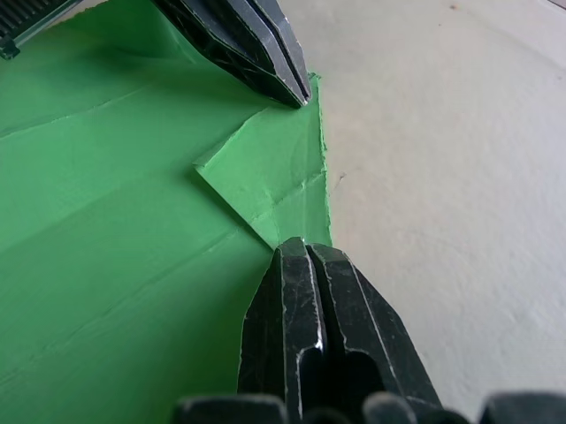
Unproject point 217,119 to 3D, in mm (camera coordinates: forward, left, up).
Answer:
(132, 25, 34)

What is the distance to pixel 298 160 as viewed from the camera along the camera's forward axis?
0.406 feet

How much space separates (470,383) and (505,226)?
0.05m

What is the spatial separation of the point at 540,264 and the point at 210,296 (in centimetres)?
10.0

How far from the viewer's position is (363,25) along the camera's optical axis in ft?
0.55

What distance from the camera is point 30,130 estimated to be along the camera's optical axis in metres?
0.12

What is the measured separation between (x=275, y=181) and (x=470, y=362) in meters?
0.08

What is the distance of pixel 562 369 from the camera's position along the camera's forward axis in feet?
0.29

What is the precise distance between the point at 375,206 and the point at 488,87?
8.7 cm

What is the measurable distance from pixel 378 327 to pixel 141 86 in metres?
0.13

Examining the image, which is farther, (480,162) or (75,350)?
(480,162)

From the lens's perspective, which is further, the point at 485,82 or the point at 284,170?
the point at 485,82

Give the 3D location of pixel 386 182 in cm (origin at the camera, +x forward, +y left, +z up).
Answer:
(12.0, -3.6, 0.9)

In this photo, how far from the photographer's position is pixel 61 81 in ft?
0.45

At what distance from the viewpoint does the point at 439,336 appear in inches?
3.61

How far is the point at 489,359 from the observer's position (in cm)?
8.9

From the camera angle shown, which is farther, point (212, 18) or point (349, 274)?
point (212, 18)

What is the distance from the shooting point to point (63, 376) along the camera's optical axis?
0.09m

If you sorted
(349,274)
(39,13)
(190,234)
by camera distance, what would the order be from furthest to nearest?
(39,13) > (190,234) > (349,274)

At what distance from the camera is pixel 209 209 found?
0.368 ft

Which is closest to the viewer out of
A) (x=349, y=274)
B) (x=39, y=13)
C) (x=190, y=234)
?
(x=349, y=274)

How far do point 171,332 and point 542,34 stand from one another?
218 mm

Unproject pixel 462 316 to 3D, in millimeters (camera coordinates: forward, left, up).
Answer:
(95, -50, -30)
